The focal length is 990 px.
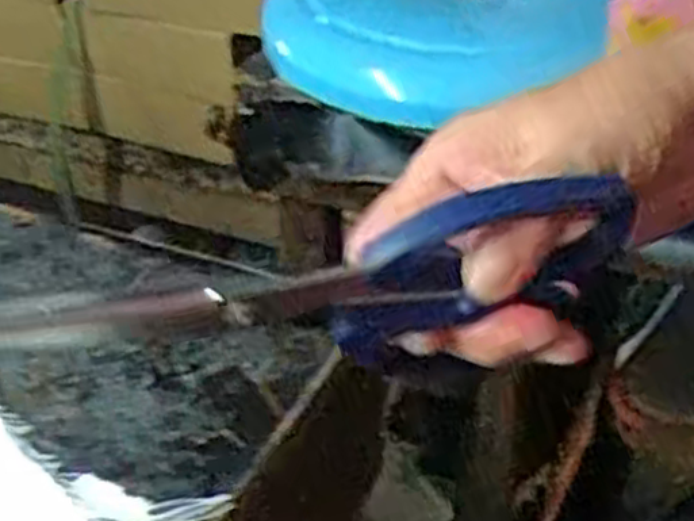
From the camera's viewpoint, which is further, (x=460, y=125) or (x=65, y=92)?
(x=65, y=92)

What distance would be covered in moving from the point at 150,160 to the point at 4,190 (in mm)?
282

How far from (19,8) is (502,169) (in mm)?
838

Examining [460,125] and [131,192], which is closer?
[460,125]

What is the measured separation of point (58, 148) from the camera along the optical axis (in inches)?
43.64

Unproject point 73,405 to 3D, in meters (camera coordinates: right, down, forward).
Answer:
(-0.090, 0.048, 0.320)

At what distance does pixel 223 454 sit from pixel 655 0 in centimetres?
38.7

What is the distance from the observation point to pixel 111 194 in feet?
3.65

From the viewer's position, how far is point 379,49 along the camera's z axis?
655 millimetres

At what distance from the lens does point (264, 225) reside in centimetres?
104.7

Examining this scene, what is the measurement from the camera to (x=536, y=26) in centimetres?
68.6

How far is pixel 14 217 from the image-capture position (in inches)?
16.44

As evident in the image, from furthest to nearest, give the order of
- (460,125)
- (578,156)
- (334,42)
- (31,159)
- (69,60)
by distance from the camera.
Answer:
(31,159)
(69,60)
(334,42)
(460,125)
(578,156)

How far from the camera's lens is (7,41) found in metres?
1.02

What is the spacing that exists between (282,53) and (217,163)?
12.66 inches

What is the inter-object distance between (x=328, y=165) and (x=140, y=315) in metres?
0.44

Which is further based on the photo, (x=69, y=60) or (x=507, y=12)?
(x=69, y=60)

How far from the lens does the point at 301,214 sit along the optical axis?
30.27 inches

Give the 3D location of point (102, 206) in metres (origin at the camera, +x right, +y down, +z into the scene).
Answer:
(-0.280, -0.062, 1.119)

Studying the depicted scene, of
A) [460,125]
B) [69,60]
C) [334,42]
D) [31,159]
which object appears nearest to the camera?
[460,125]

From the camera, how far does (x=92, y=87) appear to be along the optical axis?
1010 mm

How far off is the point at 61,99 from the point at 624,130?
2.843 ft

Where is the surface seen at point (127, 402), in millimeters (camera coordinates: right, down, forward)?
(-72, 46, 319)
